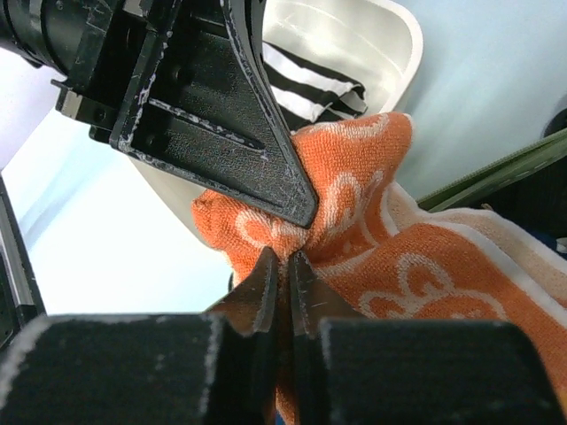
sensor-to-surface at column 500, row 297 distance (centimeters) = 14.5
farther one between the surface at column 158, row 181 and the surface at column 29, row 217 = surface at column 29, row 217
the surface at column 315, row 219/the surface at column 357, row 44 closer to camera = surface at column 315, row 219
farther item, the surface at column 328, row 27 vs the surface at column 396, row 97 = surface at column 328, row 27
